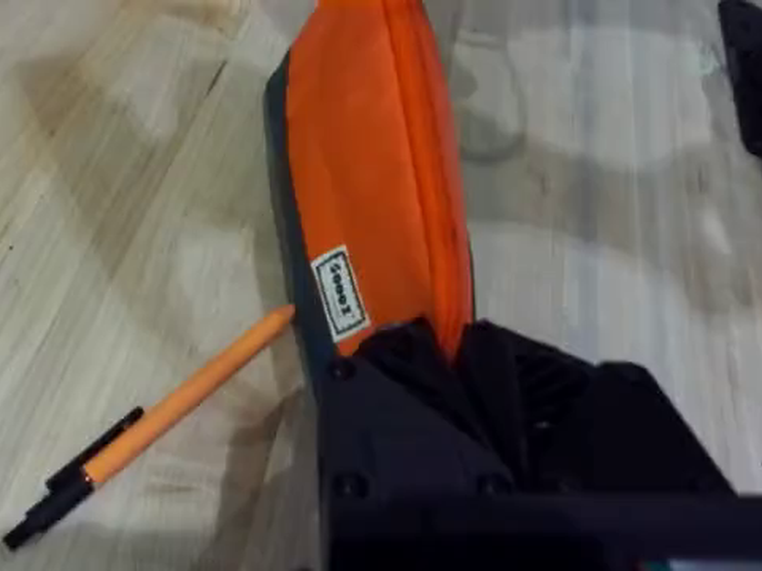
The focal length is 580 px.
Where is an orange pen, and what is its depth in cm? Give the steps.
Position in the image: (175, 402)
Edges: (4, 540), (292, 304)
Size in pixels = sqrt((292 - 4)^2 + (540 - 304)^2) = 372 px
Physical size ≈ 14.5 cm
Depth = focal length * physical size / size in pixels = 580 * 14.5 / 372 = 22.6 cm
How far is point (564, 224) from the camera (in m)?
0.36
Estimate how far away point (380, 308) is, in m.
0.21
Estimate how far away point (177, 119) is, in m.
0.31
